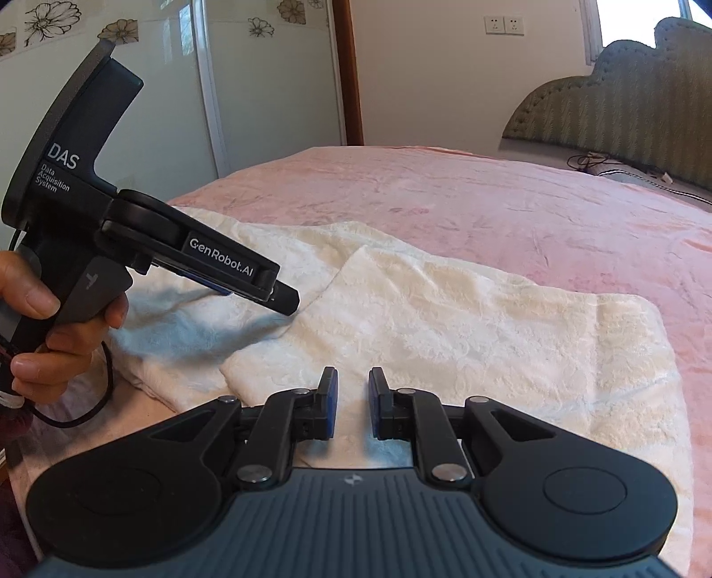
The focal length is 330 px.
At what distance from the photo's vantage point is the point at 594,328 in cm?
17.5

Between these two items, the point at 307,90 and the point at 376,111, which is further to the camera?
the point at 376,111

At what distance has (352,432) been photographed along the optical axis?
126 millimetres

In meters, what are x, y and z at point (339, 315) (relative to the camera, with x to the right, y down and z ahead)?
(-0.008, 0.008, 0.183)

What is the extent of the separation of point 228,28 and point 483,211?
116.2 centimetres

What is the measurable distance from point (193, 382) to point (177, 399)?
0.014 meters

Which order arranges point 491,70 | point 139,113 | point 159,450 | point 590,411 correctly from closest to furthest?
point 159,450 < point 590,411 < point 139,113 < point 491,70

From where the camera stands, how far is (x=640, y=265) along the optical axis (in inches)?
10.13

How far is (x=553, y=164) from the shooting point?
3.805 feet

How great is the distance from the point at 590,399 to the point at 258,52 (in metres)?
1.425

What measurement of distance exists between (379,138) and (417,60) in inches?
18.75

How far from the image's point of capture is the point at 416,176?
0.528 metres

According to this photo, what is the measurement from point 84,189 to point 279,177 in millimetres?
514

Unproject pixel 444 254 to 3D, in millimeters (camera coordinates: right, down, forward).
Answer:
(83, -42, 302)

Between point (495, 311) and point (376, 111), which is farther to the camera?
point (376, 111)

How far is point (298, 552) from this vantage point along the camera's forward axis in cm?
3.8

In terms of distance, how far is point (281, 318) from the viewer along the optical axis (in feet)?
0.651

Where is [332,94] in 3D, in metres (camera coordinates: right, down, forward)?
(-0.113, -1.037, 1.453)

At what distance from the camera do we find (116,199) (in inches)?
3.89

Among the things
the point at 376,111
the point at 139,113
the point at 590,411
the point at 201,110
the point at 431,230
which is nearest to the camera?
the point at 590,411

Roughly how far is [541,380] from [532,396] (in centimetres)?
1.4

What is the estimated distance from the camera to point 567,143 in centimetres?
106.1

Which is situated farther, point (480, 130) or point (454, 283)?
point (480, 130)
